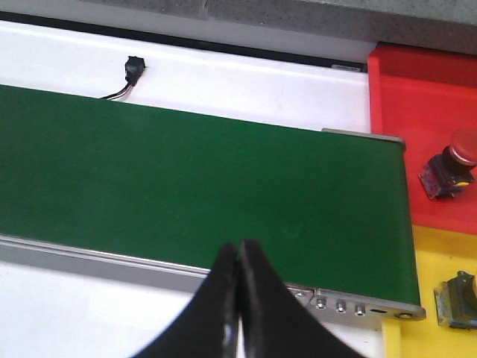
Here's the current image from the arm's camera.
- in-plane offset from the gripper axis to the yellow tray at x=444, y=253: Right by 7.7 in / down by 5.0 in
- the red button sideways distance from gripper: Right by 8.0 in
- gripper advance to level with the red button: 9.1 in
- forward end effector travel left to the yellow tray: 8.1 in
